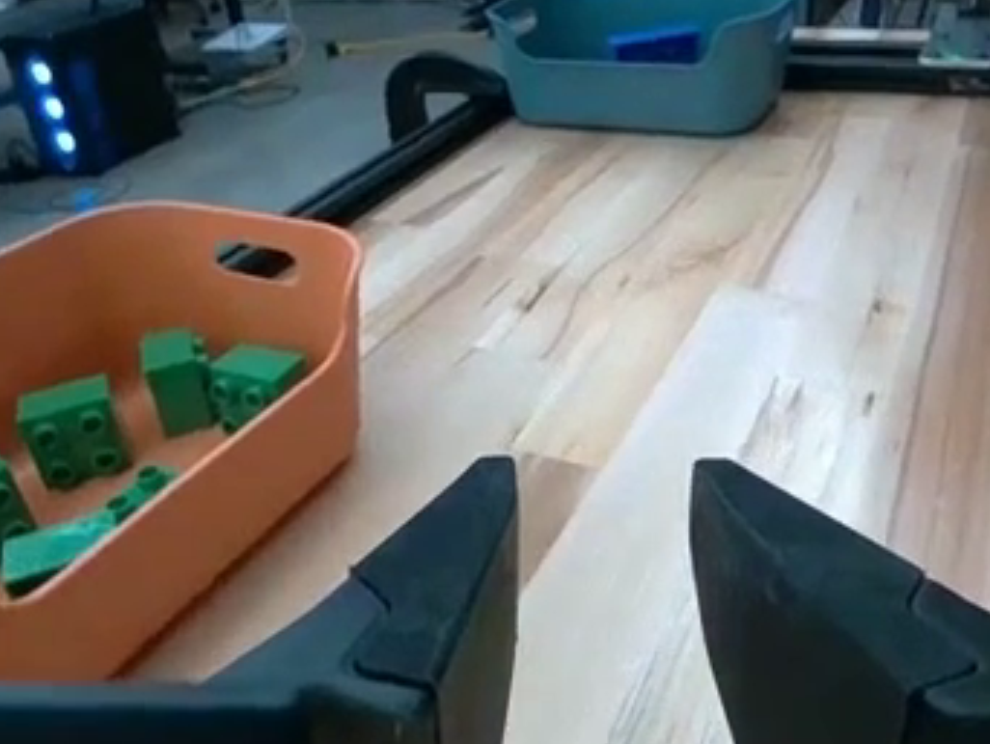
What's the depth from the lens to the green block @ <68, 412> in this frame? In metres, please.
0.341 metres

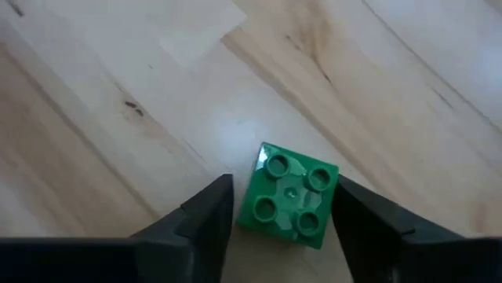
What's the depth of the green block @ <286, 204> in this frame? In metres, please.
0.091 metres

